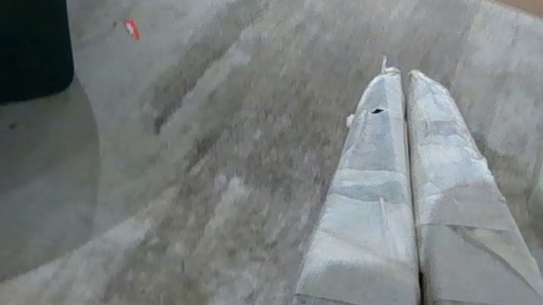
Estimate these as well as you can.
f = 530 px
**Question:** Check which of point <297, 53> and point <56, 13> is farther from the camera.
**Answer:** Point <297, 53>

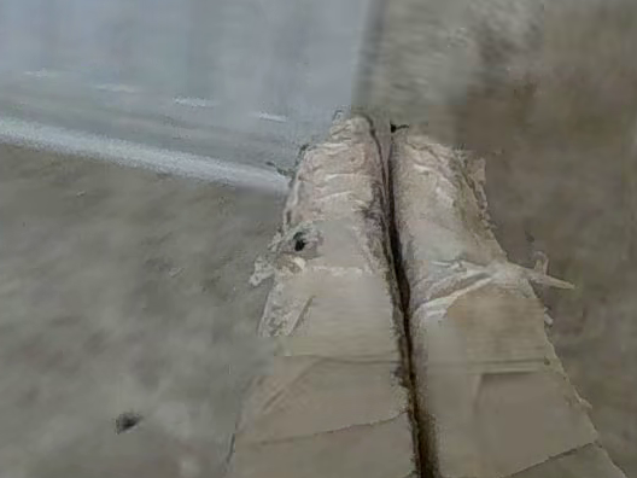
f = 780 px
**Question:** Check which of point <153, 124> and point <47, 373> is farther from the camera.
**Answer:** Point <47, 373>

